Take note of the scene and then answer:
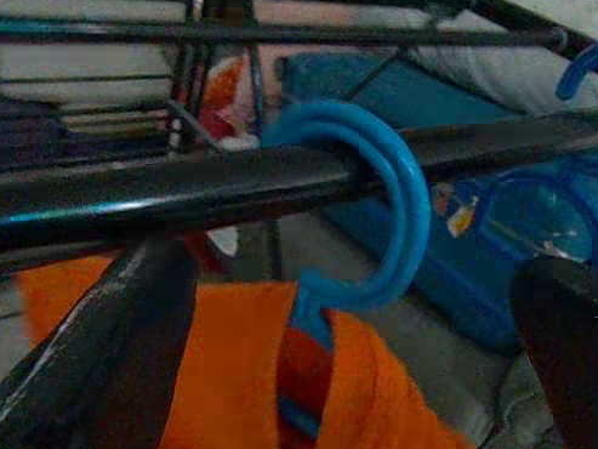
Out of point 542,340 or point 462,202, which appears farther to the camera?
point 462,202

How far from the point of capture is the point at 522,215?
503mm

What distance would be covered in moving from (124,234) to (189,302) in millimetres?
18

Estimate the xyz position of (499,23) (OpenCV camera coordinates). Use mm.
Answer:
(155, -155, 374)

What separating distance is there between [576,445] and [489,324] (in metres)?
0.512

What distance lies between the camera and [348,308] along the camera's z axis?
12.5 cm

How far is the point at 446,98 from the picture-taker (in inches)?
25.81

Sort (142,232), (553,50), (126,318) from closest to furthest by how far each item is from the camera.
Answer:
(126,318) → (142,232) → (553,50)

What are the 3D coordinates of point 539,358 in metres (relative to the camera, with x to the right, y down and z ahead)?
(0.045, 0.025, 0.088)

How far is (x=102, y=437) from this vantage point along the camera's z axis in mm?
62

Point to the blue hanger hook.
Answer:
(414, 204)

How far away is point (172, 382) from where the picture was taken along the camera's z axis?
0.295 feet

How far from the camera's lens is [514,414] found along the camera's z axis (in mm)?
516

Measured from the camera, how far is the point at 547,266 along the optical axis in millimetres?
87

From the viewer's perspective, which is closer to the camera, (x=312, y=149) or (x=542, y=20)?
(x=312, y=149)

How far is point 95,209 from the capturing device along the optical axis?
3.65 inches

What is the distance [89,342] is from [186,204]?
0.040 metres
